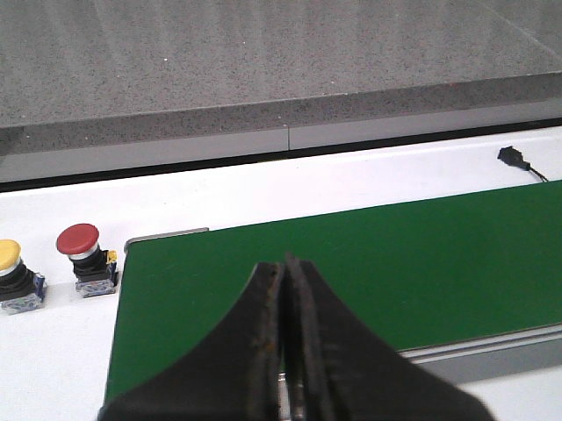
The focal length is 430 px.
What is the depth value of the spot at (133, 146) (inches)? Answer in JSON.
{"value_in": 22.3}

What is the depth value of the spot at (247, 347) (inches)? Answer in JSON.
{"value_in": 2.9}

What is the depth value of the spot at (360, 42) (inches)? Answer in JSON.
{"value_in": 25.9}

What is the depth value of the spot at (77, 103) (inches)? Answer in JSON.
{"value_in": 21.7}

What is the depth value of the spot at (240, 353) (inches)? Answer in JSON.
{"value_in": 2.8}

